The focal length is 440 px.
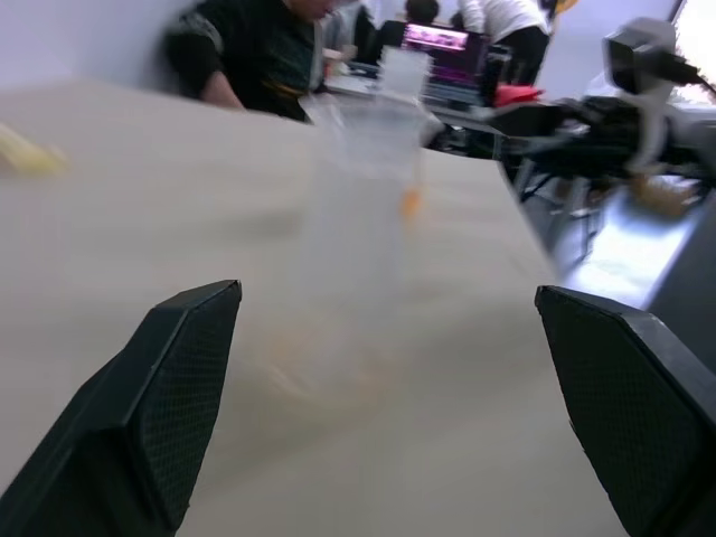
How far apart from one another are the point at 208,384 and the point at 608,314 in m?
0.07

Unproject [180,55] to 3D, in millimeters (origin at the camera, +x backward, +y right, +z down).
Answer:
(-894, -362, -443)

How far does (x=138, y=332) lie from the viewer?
7.0 cm

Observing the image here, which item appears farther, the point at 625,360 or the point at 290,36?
the point at 290,36

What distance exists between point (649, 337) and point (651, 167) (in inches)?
13.86

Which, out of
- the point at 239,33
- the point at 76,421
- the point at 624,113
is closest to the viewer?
the point at 76,421

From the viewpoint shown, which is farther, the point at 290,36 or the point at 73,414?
the point at 290,36

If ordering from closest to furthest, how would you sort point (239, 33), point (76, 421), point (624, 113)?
point (76, 421) < point (624, 113) < point (239, 33)

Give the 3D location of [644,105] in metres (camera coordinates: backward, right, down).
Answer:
(-0.340, 0.225, -0.129)

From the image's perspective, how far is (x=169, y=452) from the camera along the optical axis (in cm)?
6.5

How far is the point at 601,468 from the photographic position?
0.08m

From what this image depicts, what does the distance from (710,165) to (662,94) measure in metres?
0.07

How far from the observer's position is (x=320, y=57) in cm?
113.6

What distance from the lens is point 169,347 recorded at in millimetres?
66

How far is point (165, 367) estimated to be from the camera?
0.210ft

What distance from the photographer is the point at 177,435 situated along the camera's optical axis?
67 millimetres

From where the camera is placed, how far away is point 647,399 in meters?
0.07

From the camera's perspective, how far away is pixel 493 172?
76.0cm

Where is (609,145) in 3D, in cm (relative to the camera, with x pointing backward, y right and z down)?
(-35.0, 20.2, -10.1)

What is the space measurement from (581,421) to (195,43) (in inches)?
39.81

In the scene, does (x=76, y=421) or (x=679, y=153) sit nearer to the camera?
(x=76, y=421)

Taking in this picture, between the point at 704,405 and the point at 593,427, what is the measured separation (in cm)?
2.2

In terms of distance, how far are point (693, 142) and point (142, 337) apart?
0.41 m
